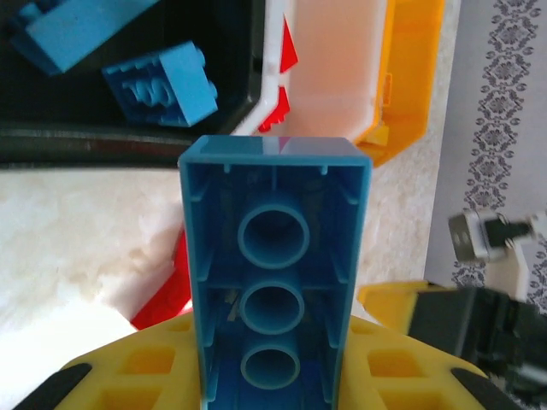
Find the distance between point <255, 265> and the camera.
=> ~0.065 m
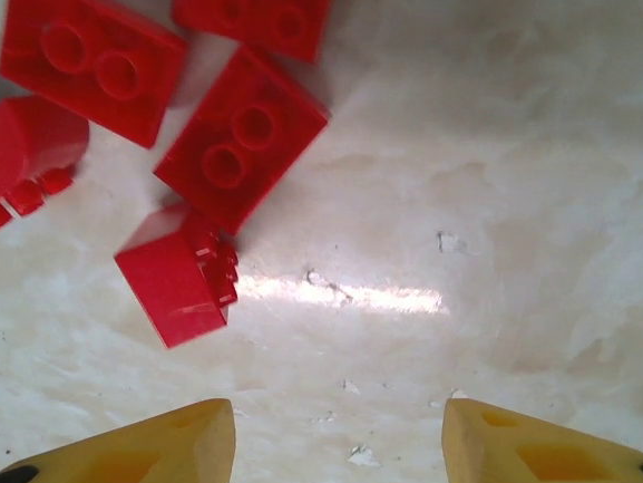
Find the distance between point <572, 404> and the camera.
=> ~0.182 m
